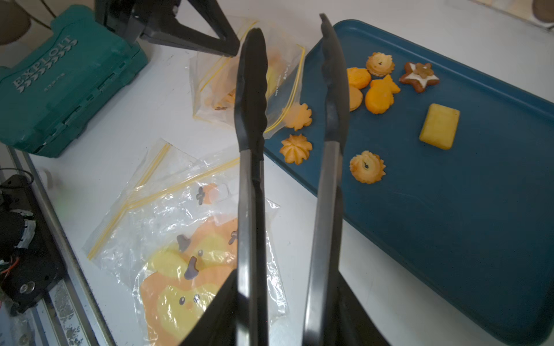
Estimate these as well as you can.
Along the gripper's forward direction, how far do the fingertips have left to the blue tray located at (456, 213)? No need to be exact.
about 5 in
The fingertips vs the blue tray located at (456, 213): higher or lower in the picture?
lower
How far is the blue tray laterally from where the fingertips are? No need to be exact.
right 8 in
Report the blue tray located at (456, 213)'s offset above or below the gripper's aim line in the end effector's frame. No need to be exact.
down 2 in
